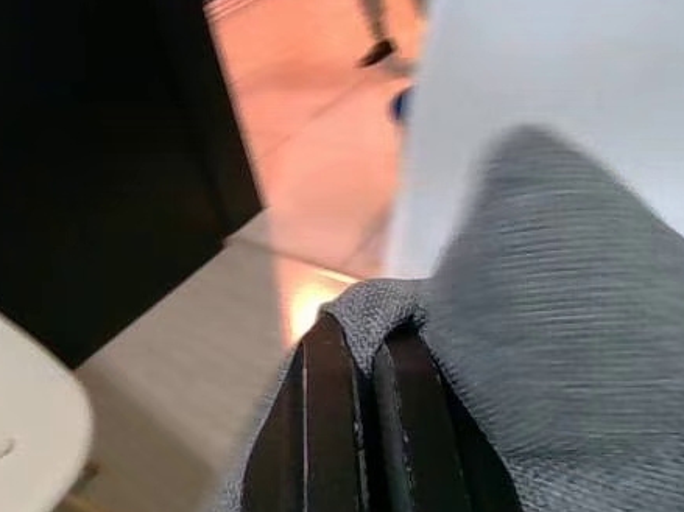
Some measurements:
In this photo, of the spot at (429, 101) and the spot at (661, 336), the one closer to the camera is the spot at (661, 336).
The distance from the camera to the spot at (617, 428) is 3 in.
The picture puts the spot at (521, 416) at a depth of 3 in.
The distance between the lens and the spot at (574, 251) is 3 in.
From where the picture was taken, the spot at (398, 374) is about 3 in away.
